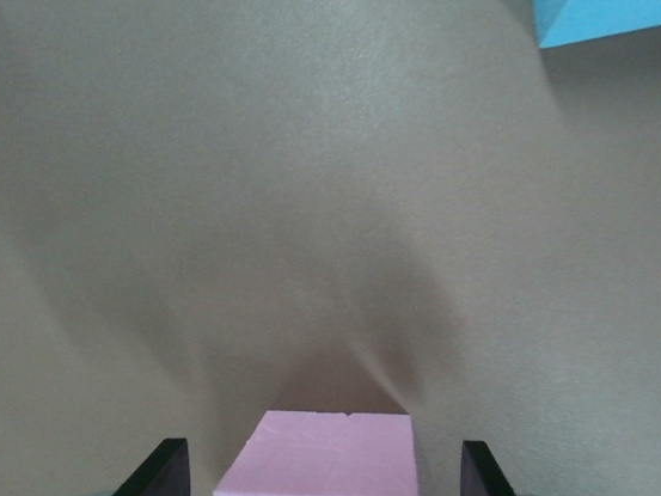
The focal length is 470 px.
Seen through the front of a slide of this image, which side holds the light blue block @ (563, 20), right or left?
right
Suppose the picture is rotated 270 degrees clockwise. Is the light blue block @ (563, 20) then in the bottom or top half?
top
